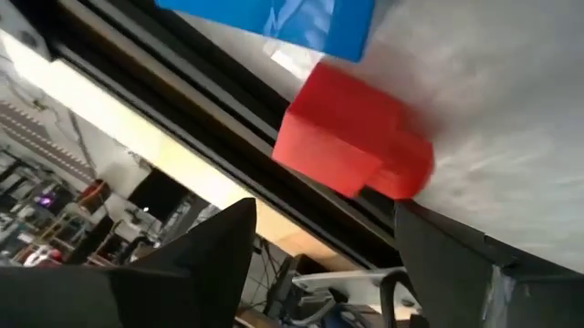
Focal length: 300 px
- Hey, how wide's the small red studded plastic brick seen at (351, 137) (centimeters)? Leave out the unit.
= 5.6
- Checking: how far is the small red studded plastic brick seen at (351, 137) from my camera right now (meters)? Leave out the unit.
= 0.099
